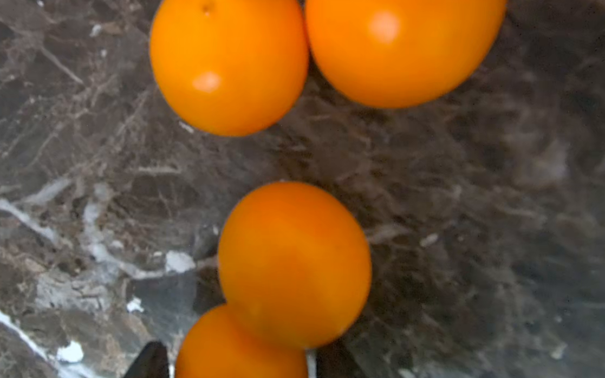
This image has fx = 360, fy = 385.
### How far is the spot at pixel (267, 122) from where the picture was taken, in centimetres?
7.4 centimetres.

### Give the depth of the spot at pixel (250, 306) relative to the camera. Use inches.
2.9 inches.

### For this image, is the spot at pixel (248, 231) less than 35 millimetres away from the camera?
No.

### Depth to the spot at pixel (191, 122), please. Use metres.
0.073 metres.

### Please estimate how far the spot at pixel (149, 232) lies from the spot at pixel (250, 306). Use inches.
2.0 inches.

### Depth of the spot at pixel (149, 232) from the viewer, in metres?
0.107 metres.

